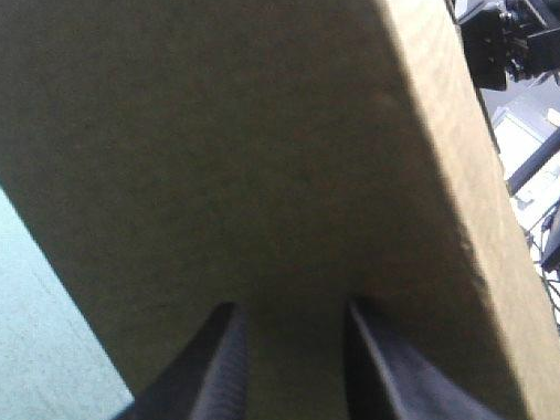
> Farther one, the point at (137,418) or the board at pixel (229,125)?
Of the point at (137,418) and the board at pixel (229,125), the one farther from the camera is the board at pixel (229,125).
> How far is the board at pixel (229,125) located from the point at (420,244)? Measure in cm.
Straight-line distance, the board at pixel (229,125) to the point at (420,244): 4.5 centimeters.
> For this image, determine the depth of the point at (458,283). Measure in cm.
The distance between the lens and the point at (458,283) is 11.1 centimeters.
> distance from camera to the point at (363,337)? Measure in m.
The point at (363,337) is at a depth of 0.098 meters.
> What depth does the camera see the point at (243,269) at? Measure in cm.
The camera is separated from the point at (243,269) by 12.2 centimeters.
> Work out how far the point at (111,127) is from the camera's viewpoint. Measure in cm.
From where the picture was taken, the point at (111,127) is about 11.7 centimeters away.
